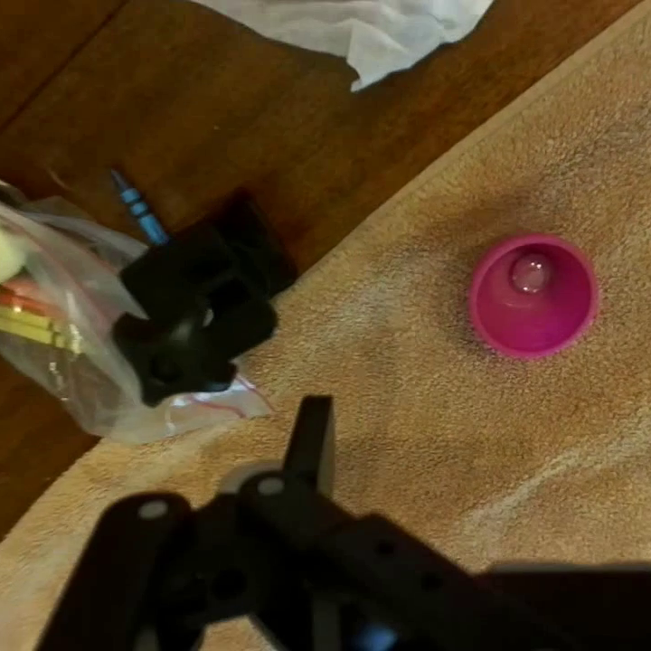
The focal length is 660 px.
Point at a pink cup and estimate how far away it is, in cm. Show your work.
Position in the image: (533, 287)
Endpoints: (469, 296), (598, 296)
Size in pixels = 598 - 469 = 129 px
True size ≈ 6.0 cm
Distance from the camera = focal length * true size / size in pixels = 660 * 6.0 / 129 = 30.7 cm
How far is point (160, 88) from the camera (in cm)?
30.6
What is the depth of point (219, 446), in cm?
38.3
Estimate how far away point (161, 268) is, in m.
0.269
